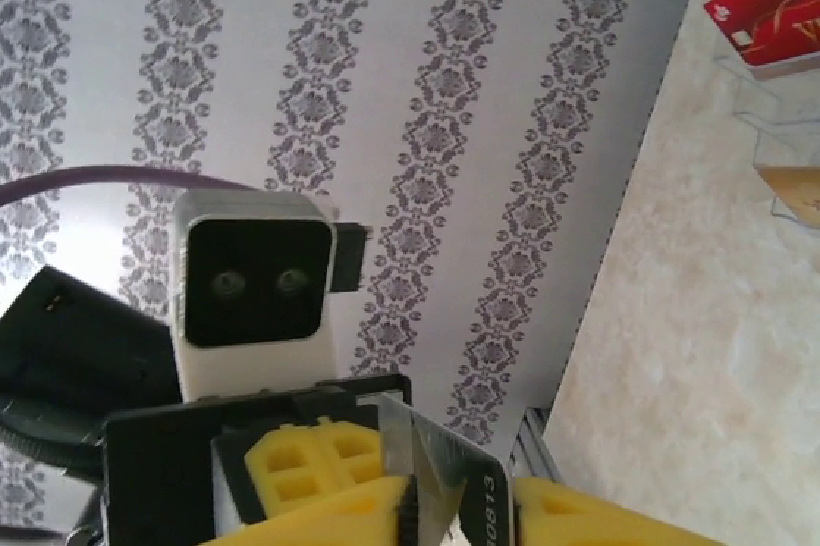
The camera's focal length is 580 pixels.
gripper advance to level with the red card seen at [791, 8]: 22.5 cm
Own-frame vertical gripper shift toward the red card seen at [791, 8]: up
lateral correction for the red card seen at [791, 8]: right
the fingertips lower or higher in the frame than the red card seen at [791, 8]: lower
